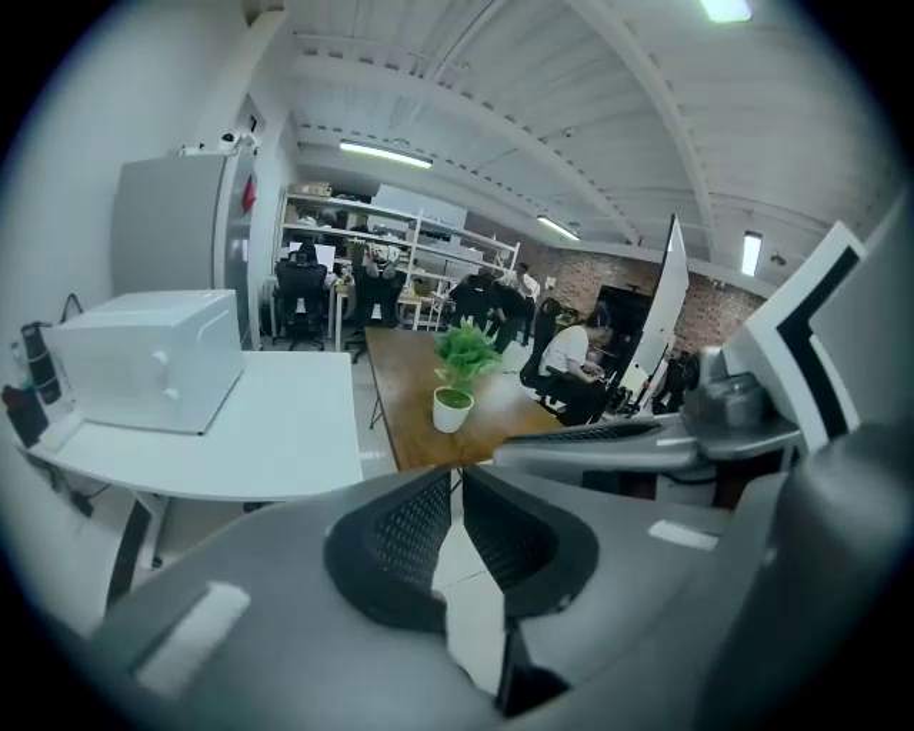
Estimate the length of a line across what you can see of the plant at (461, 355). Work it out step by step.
Physical size ≈ 12.6 cm
Opposite edges: (442, 336), (479, 372)
Size in pixels = √((479 − 442)² + (372 − 336)²) = 52 px
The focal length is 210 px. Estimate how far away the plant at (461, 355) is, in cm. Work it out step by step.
Depth = focal length × physical size ÷ size in pixels = 210 × 12.6 ÷ 52 = 50.9 cm
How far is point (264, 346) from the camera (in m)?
2.053
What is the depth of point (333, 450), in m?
0.397
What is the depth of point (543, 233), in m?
4.679
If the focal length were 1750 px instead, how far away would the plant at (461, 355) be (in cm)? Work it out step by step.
Depth = focal length × physical size ÷ size in pixels = 1750 × 12.6 ÷ 52 = 424.0 cm
